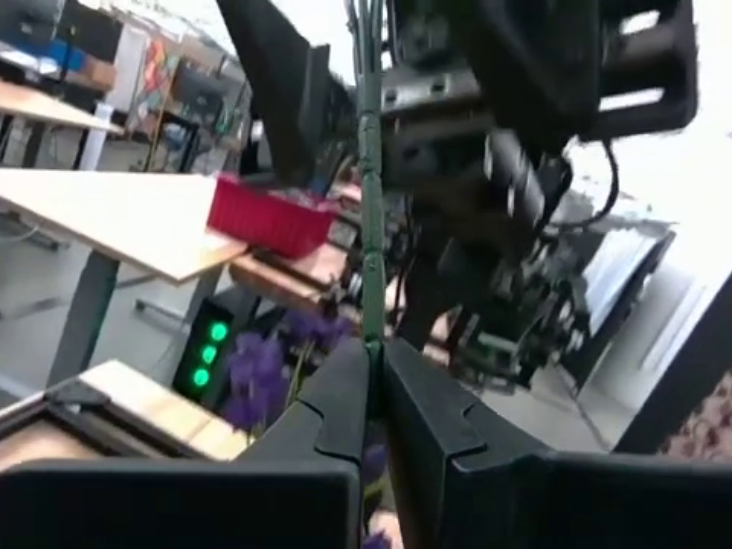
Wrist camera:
1. Is the point at <687, 148> less than 900 cm from the camera?
Yes.
2. Is the point at <700, 420> less than 700 cm from the camera?
Yes.
3. Is the point at <694, 241> less than 300 cm from the camera?
No.
4. Is the point at <49, 69> less than 280 cm from the camera?
No.
5. Is the point at <206, 371> less than 150 cm from the camera?
No.
6. Is the point at <717, 240> less than 270 cm from the camera?
No.
7. What's the z-distance of the point at <64, 317> from the camera?
Looks like 241 cm.
